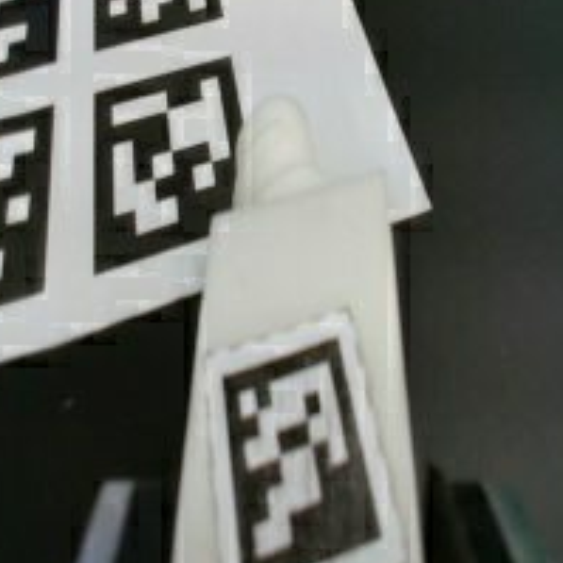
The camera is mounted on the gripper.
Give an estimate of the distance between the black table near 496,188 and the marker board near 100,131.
12.7 centimetres

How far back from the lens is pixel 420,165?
14.2 centimetres

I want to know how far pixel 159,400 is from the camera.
11.1 centimetres

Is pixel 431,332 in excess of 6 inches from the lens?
nope

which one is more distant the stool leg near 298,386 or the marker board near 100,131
the marker board

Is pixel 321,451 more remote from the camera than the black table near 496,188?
nope

